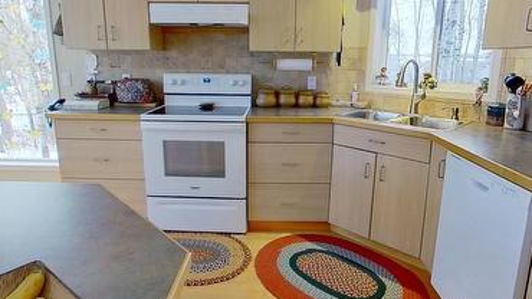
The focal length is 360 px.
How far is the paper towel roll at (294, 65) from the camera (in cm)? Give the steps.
Edge pixels: (275, 65), (313, 65)
True size ≈ 31.5 cm
Size in the image = 313 − 275 = 38 px
Distance = focal length × true size / size in the image = 360 × 31.5 / 38 = 298.4 cm
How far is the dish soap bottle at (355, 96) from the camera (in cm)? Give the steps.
Edge pixels: (355, 83), (355, 107)
True size ≈ 20.0 cm
Size in the image = 107 − 83 = 24 px
Distance = focal length × true size / size in the image = 360 × 20.0 / 24 = 300.0 cm
